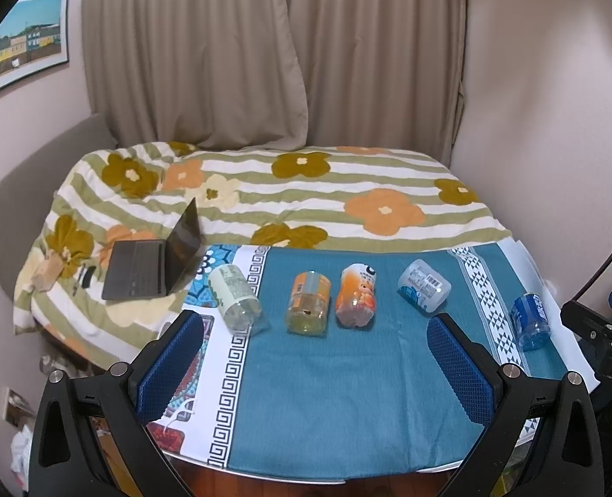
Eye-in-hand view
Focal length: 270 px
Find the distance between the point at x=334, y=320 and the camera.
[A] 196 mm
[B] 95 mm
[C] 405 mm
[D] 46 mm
[C]
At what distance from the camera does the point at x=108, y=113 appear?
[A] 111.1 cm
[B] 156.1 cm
[A]
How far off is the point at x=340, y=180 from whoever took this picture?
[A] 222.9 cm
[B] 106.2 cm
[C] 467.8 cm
[B]
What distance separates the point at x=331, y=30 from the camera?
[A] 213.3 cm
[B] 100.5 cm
[B]
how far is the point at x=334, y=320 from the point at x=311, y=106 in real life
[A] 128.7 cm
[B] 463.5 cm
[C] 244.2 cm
[A]
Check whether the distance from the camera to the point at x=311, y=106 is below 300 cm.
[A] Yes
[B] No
[A]
